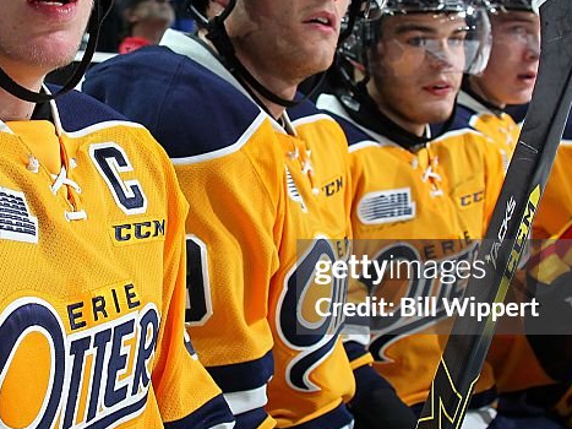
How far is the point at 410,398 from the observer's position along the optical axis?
227 cm

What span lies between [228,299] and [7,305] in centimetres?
61

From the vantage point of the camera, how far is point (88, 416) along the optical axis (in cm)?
117

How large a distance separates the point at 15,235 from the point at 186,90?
2.27ft

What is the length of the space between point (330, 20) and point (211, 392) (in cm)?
73

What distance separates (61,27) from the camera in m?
1.22

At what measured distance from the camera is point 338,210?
1981mm

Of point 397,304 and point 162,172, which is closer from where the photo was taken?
point 162,172

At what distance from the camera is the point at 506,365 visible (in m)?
2.66

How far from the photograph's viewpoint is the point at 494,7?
2.98 m

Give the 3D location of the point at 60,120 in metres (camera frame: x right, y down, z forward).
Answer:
(-0.26, -0.11, 1.30)

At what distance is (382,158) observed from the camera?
7.48 feet

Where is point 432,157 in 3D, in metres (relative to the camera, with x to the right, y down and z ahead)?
(0.30, -0.12, 2.42)

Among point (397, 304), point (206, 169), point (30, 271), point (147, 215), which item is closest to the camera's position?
point (30, 271)

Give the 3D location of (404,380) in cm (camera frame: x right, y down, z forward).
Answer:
(23, 32, 228)

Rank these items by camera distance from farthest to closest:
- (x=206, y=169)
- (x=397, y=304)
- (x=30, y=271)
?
(x=397, y=304), (x=206, y=169), (x=30, y=271)

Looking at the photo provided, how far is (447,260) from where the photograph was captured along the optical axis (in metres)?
2.34

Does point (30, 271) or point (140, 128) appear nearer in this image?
point (30, 271)

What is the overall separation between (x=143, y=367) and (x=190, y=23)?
2.88 m

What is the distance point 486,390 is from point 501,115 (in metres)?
0.87

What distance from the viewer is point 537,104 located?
1.17 m

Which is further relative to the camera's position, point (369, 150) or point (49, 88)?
point (369, 150)

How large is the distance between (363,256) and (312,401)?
17.4 inches
